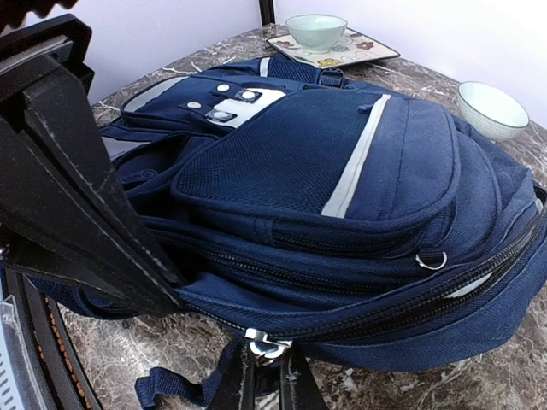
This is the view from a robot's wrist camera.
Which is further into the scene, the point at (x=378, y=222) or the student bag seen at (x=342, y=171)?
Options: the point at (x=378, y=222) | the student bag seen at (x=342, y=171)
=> the student bag seen at (x=342, y=171)
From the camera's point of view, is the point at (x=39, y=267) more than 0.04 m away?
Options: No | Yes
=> Yes
